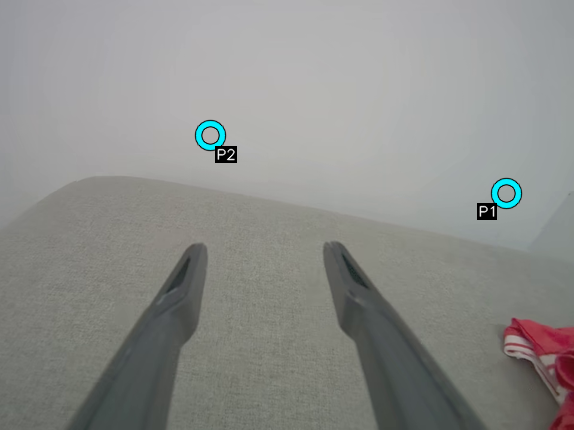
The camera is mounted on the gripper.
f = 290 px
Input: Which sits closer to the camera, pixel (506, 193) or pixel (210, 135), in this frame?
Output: pixel (210, 135)
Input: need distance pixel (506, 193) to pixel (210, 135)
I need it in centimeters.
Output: roughly 69.1 cm
